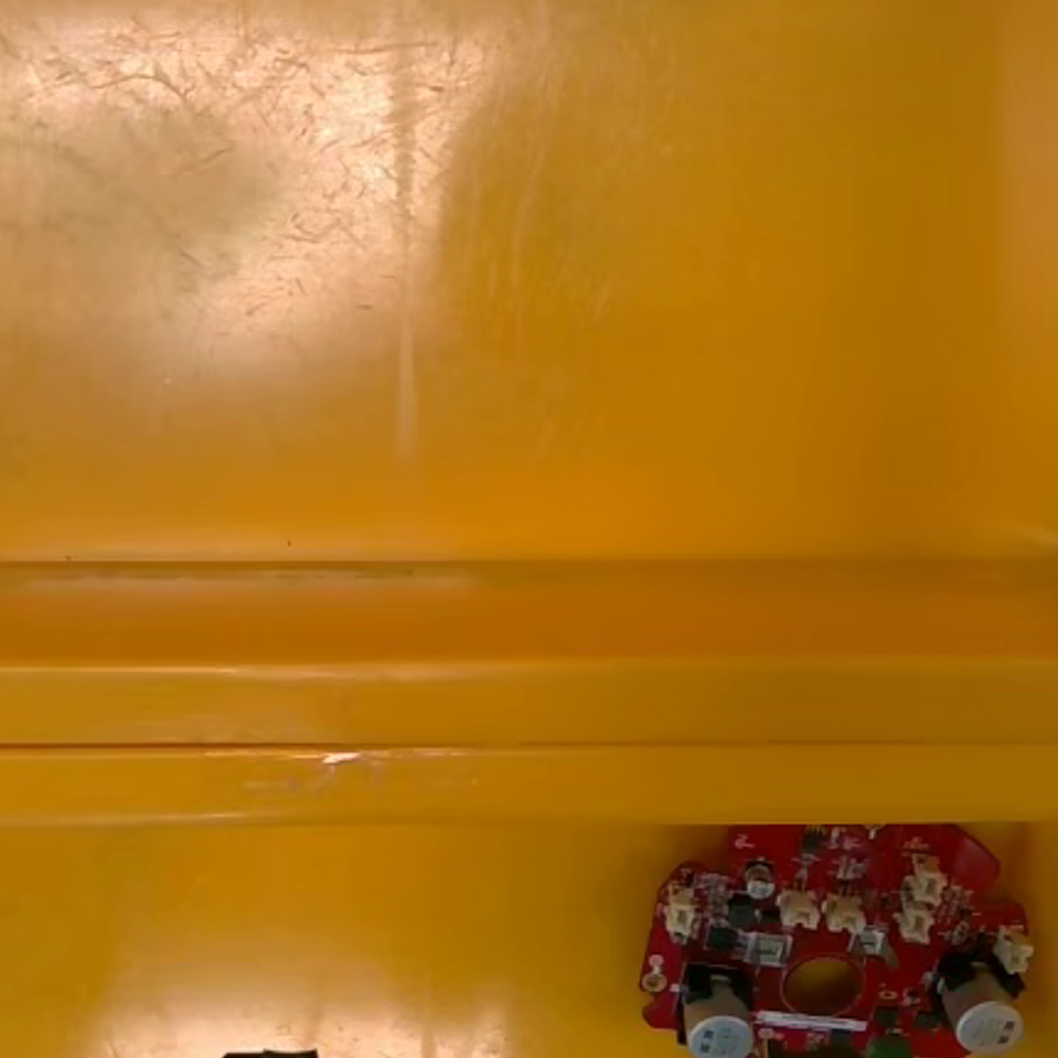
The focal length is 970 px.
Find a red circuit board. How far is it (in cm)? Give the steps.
Pixel: (810, 938)
Endpoints: (649, 933), (1001, 944)
Span in pixels = √((1001 - 649)² + (944 - 933)²) = 352 px
Real span ≈ 8.5 cm
Depth = focal length · real span / span in pixels = 970 · 8.5 / 352 = 23.4 cm
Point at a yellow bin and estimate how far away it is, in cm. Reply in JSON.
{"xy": [412, 431], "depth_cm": 21.6}
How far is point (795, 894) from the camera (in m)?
0.228
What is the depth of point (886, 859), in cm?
22.7
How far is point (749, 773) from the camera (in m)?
0.167
